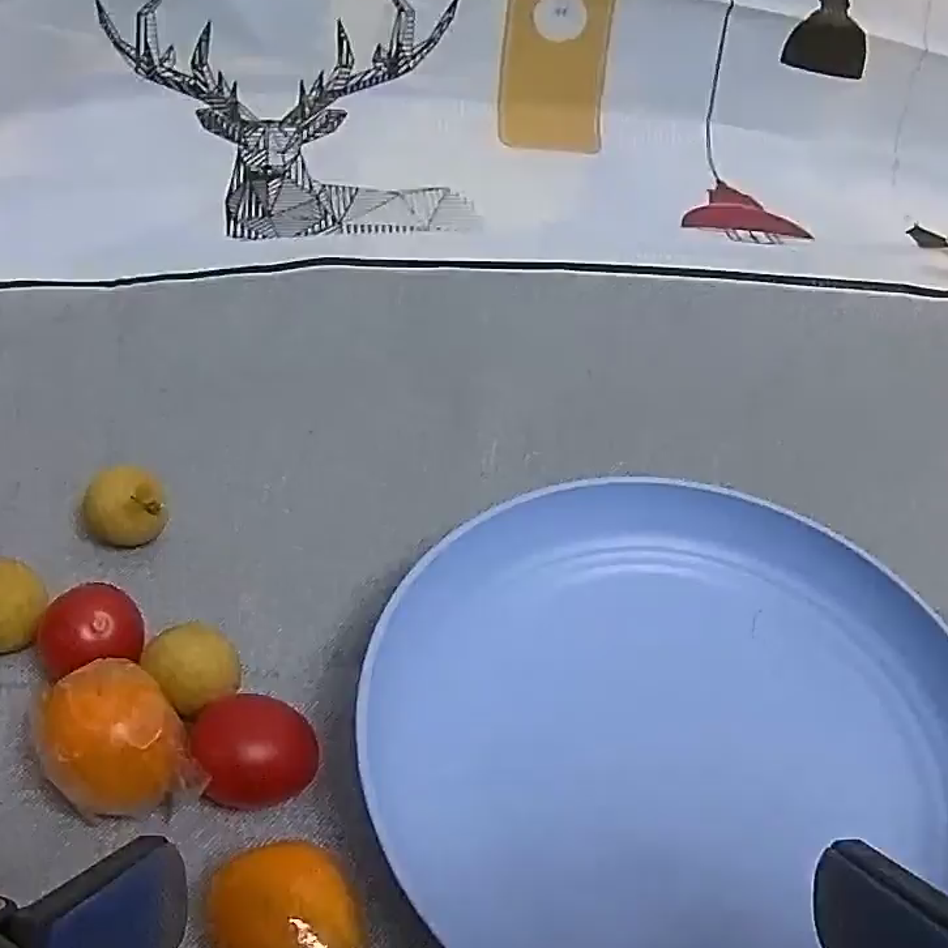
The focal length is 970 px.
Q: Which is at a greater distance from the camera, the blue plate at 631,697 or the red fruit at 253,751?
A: The blue plate
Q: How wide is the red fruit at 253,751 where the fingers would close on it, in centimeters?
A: 3.1 cm
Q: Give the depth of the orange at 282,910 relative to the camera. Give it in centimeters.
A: 20.8 cm
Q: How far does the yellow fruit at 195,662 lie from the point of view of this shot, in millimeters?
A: 256 mm
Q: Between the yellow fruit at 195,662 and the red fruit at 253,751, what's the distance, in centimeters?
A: 3.2 cm
